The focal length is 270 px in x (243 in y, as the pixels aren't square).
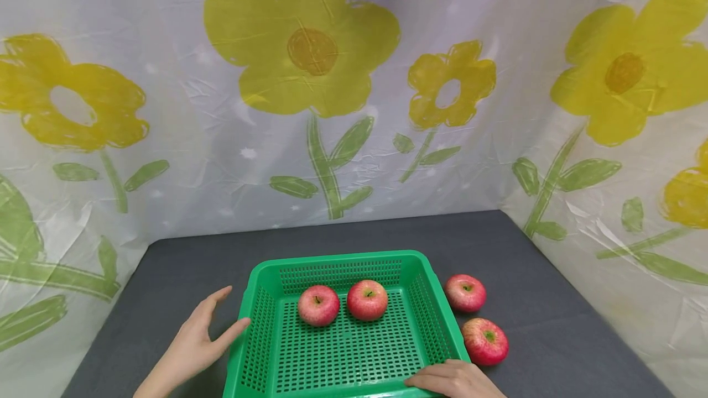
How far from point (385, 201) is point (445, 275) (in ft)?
0.825

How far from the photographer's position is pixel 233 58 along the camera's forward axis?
1.230 ft

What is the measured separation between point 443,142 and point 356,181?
22.5 centimetres

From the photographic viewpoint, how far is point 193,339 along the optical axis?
1.107 ft

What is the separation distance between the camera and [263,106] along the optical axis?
45.0 centimetres

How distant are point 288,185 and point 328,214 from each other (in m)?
0.165

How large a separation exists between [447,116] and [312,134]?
11.05 inches

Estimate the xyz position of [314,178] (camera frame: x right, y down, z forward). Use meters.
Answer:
(-0.103, -0.052, 0.603)

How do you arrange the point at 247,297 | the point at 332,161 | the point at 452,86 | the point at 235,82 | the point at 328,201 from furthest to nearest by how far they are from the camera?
1. the point at 328,201
2. the point at 332,161
3. the point at 452,86
4. the point at 247,297
5. the point at 235,82

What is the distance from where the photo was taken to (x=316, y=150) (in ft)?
1.771

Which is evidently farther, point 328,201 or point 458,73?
point 328,201

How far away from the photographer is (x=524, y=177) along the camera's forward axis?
708 millimetres

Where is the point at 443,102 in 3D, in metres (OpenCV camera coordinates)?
(0.166, -0.213, 0.527)

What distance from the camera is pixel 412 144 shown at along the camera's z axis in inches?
23.10

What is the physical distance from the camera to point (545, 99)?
57.2 centimetres

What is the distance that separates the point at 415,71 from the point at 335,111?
16.6 centimetres

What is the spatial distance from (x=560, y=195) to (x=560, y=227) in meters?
0.085

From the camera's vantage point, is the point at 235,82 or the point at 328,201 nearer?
the point at 235,82

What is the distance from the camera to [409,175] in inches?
25.77

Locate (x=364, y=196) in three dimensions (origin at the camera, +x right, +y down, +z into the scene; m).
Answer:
(0.012, -0.009, 0.677)

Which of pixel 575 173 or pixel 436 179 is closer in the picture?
pixel 575 173

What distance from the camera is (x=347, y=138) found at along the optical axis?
21.24 inches

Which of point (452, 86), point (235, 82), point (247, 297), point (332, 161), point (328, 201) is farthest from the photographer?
point (328, 201)
